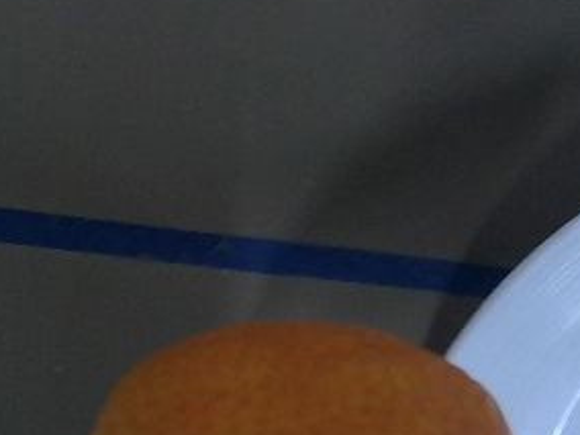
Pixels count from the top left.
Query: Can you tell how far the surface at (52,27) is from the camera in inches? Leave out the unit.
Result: 9.5
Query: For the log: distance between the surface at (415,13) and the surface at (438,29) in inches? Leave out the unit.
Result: 0.3
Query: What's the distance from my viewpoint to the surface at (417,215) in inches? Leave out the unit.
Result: 10.7
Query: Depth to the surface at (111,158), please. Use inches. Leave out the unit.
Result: 9.9
